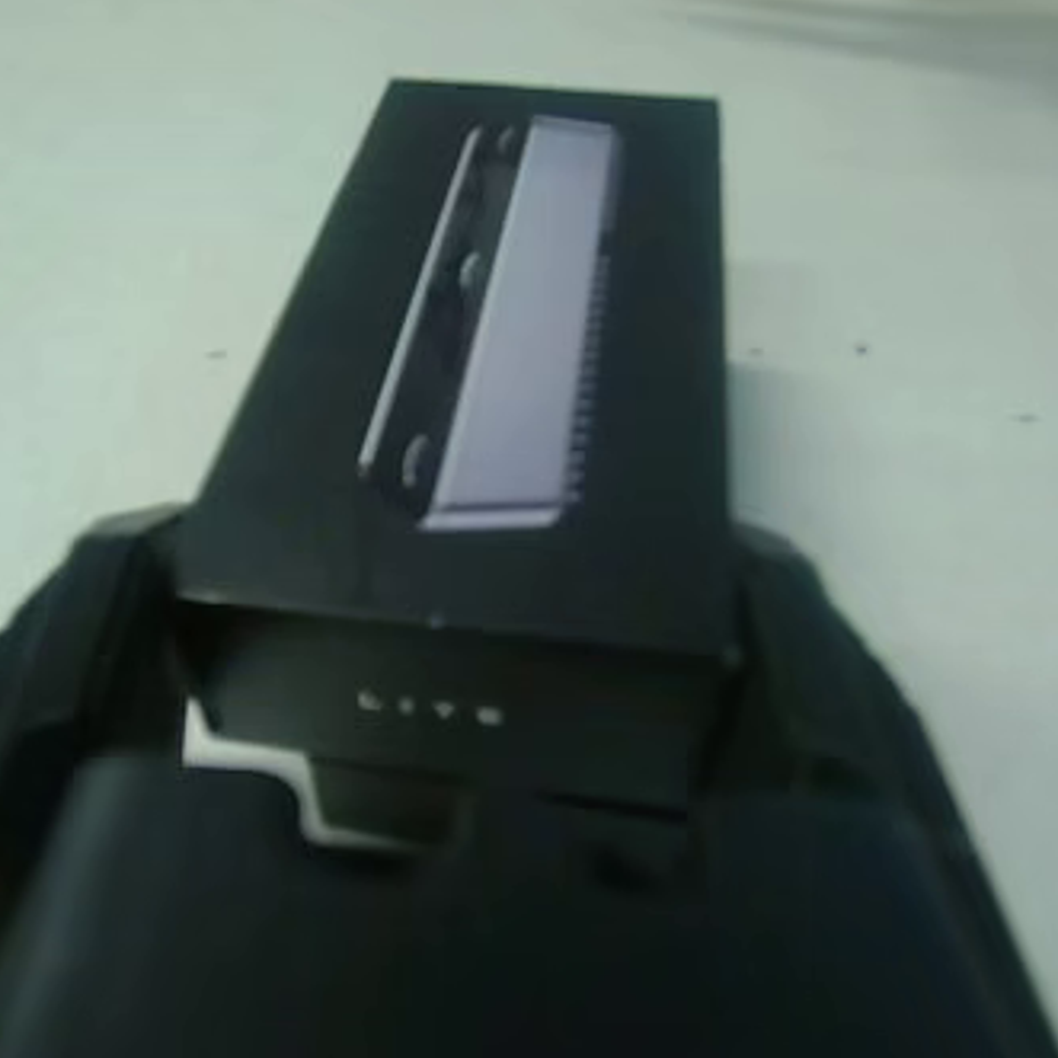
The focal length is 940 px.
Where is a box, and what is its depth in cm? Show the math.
Location: (458, 525)
Endpoints: (234, 423), (725, 456)
Size in pixels = sqrt((725 - 234)^2 + (456 - 423)^2) = 492 px
Physical size ≈ 5.3 cm
Distance = focal length * physical size / size in pixels = 940 * 5.3 / 492 = 10.1 cm
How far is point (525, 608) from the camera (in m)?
0.089
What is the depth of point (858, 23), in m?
0.268
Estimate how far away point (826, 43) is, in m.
0.261
